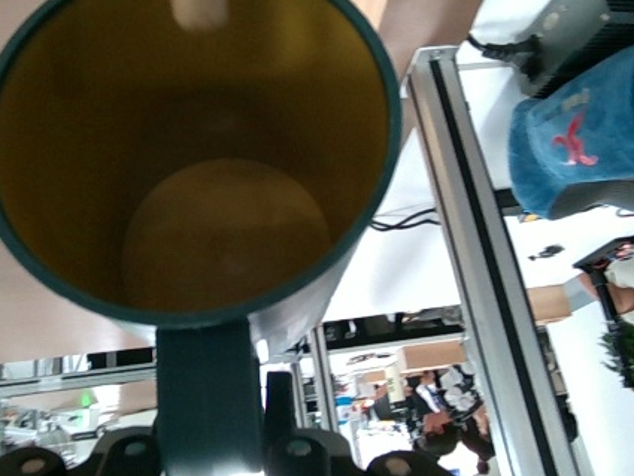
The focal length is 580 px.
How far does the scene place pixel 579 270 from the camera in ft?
5.241

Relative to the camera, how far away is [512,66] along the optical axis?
0.577 metres

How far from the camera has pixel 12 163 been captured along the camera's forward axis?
11.6 centimetres

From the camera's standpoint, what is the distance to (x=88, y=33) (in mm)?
125

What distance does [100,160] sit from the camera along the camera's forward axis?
0.155 m

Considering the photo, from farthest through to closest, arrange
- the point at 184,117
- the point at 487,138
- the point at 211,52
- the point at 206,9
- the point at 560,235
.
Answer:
1. the point at 560,235
2. the point at 487,138
3. the point at 184,117
4. the point at 211,52
5. the point at 206,9

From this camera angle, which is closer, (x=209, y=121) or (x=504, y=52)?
(x=209, y=121)

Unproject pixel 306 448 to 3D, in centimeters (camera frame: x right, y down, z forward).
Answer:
(-0.2, 4.3, 12.1)

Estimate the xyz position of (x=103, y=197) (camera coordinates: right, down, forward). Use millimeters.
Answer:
(-62, -12, 163)

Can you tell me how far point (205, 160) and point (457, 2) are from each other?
0.380 metres

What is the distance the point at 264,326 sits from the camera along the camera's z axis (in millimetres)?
117

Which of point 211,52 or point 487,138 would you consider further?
point 487,138

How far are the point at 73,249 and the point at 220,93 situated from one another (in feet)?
0.197

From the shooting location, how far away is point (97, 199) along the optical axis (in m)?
0.161

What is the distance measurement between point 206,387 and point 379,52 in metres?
0.074

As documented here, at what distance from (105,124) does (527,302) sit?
0.402 m

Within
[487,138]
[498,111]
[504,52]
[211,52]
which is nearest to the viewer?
[211,52]

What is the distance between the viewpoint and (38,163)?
0.128 metres

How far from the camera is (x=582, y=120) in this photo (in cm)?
50.5

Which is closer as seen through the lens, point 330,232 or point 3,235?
point 3,235

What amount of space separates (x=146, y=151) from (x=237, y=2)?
0.200 feet

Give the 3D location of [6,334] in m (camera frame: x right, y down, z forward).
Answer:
(-0.723, 0.226, 1.298)

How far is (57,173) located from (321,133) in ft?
0.237
